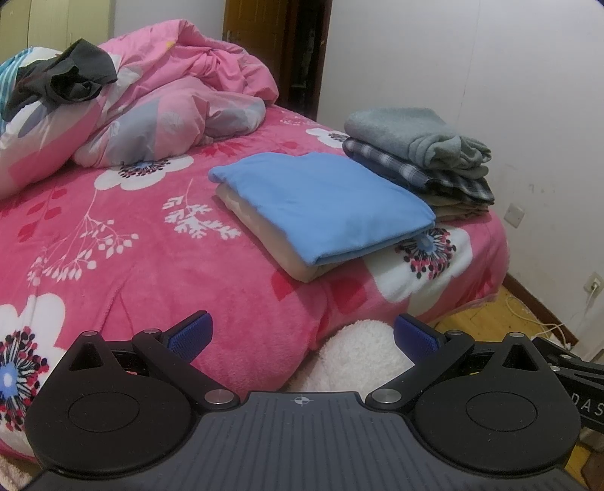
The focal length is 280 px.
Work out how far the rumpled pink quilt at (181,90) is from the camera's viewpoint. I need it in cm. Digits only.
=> 57.5
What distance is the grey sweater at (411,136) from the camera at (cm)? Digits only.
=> 40.4
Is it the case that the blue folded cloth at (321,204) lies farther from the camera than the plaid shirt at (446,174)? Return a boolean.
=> False
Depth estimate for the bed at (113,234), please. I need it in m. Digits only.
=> 0.361
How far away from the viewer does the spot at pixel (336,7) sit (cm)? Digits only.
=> 145.4
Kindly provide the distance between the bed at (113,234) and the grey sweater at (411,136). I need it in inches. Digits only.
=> 19.1
